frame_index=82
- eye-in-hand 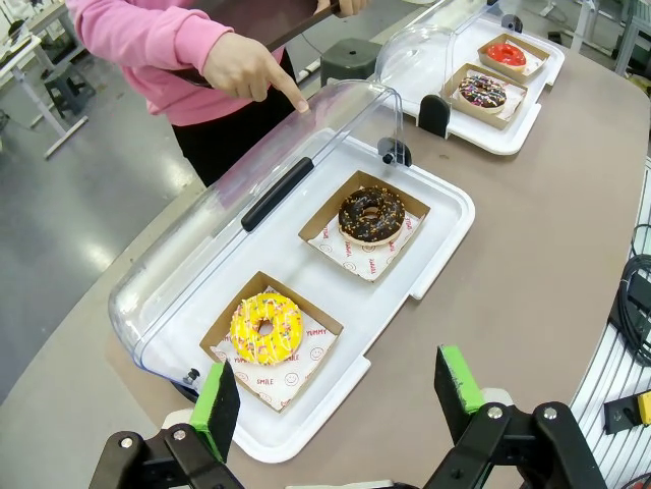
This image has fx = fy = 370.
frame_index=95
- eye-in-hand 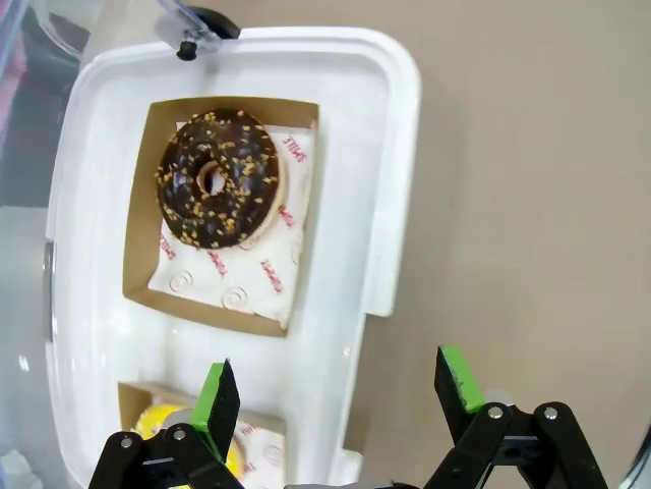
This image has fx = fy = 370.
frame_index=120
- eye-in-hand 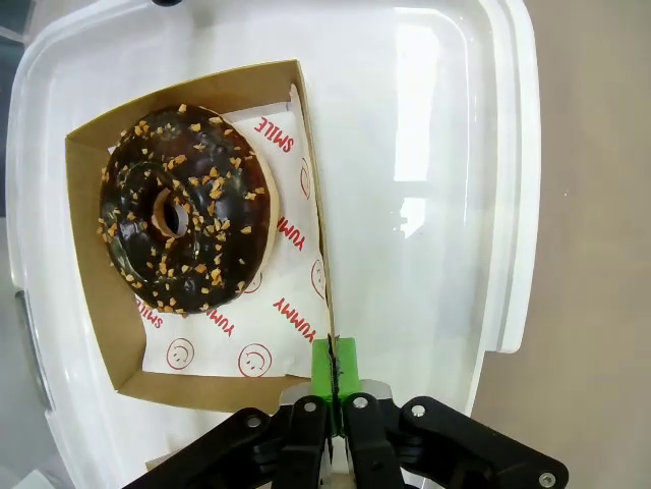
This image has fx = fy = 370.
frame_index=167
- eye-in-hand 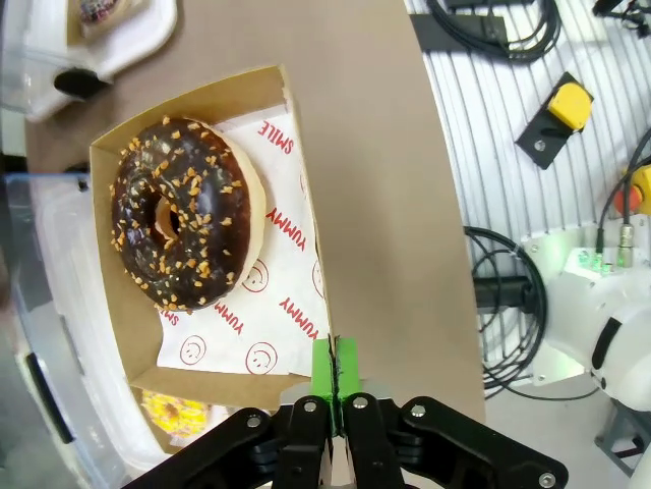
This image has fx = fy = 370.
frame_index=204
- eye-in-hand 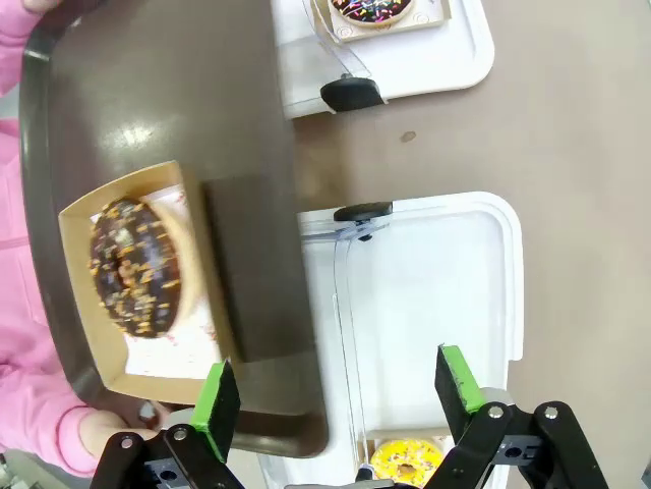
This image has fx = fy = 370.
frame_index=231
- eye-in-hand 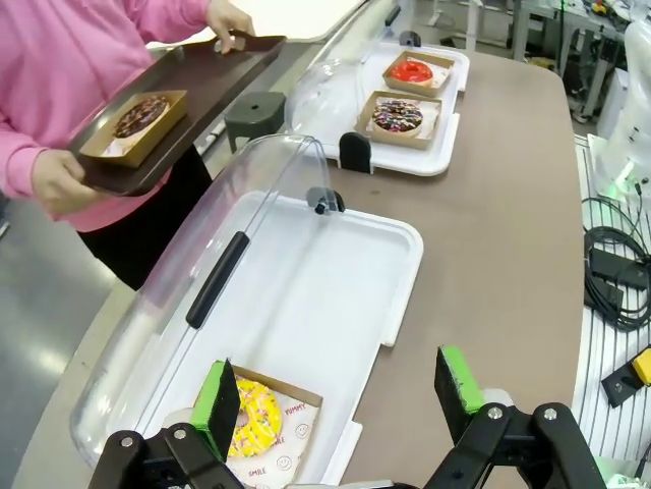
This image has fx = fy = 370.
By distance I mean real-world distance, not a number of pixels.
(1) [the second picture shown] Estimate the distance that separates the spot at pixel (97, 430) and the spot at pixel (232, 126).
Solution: 32.3 cm.
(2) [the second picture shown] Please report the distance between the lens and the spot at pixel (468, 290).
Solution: 22.6 cm.
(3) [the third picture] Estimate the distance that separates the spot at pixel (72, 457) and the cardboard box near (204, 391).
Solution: 18.8 cm.
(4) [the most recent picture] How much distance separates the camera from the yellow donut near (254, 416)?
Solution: 38.1 cm.
